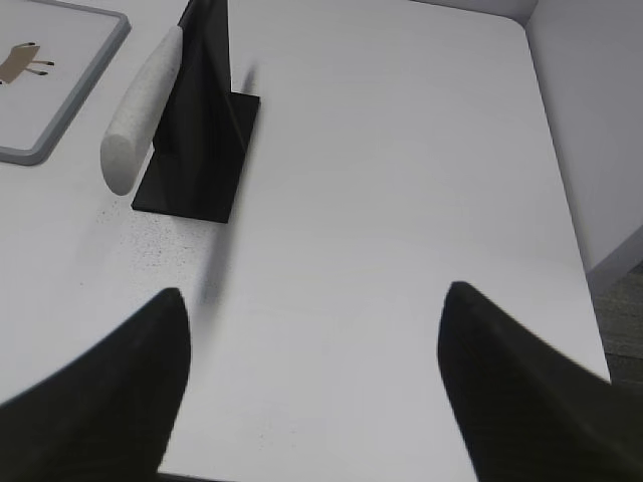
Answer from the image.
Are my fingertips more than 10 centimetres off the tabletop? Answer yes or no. Yes.
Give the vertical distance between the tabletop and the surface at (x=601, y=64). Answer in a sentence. Measured up from the tabletop, the surface at (x=601, y=64) is at 8.0 centimetres.
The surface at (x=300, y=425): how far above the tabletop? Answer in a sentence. Measured up from the tabletop, the surface at (x=300, y=425) is at 0.0 centimetres.
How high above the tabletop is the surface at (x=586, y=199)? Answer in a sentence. Relative to the tabletop, the height of the surface at (x=586, y=199) is 1.7 centimetres.
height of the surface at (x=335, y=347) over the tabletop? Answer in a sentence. The surface at (x=335, y=347) is 0.0 centimetres above the tabletop.
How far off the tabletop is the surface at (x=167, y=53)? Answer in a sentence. The surface at (x=167, y=53) is 14.0 centimetres above the tabletop.
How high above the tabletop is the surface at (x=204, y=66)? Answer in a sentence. Measured up from the tabletop, the surface at (x=204, y=66) is at 9.9 centimetres.
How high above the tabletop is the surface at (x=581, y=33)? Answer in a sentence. Measured up from the tabletop, the surface at (x=581, y=33) is at 7.1 centimetres.
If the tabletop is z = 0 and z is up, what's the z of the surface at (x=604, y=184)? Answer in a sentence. Relative to the tabletop, the height of the surface at (x=604, y=184) is 4.1 centimetres.
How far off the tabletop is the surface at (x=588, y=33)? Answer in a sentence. Measured up from the tabletop, the surface at (x=588, y=33) is at 8.0 centimetres.
